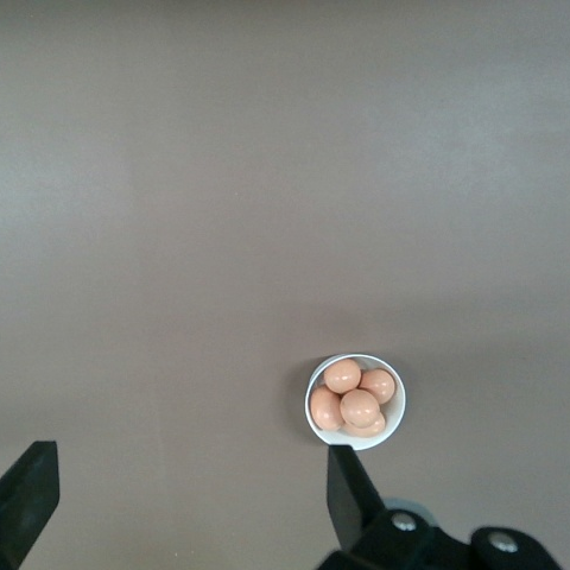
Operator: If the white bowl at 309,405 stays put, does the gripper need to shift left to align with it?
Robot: no
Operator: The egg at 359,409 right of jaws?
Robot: yes
